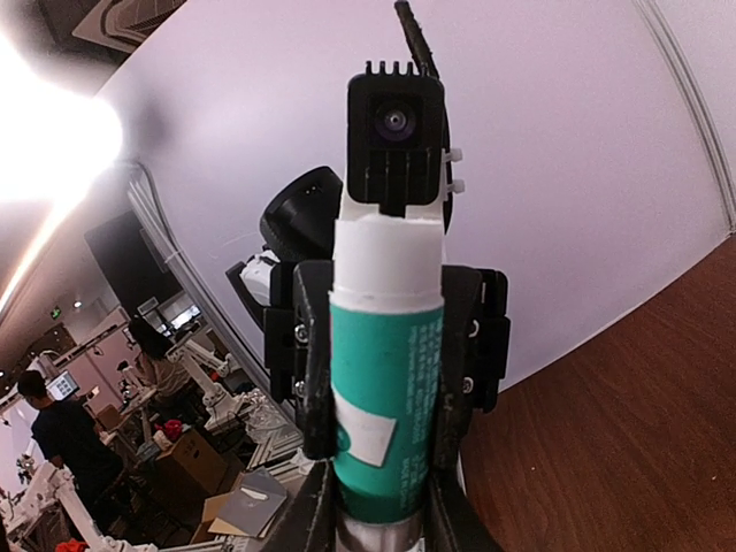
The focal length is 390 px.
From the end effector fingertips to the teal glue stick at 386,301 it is 54 millimeters.
